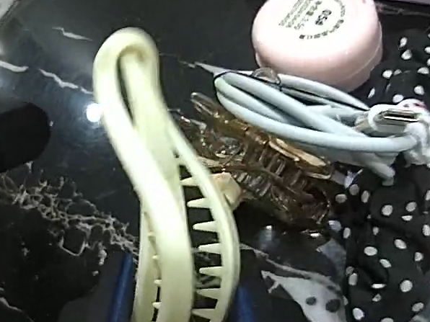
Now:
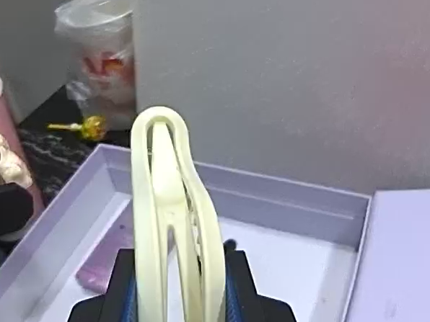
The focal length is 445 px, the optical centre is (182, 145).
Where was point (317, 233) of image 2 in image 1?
out of view
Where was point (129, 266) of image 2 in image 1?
on the gripper
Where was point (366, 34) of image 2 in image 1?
out of view
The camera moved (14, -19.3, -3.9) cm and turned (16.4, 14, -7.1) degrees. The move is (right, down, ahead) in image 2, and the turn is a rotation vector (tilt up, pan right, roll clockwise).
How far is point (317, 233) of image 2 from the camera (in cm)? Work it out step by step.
In image 1: out of view, so can't triangulate
Estimated depth: about 31.5 cm
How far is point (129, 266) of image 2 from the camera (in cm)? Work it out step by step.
In image 1: it moves with the camera, so can't triangulate
Estimated depth: about 10.8 cm
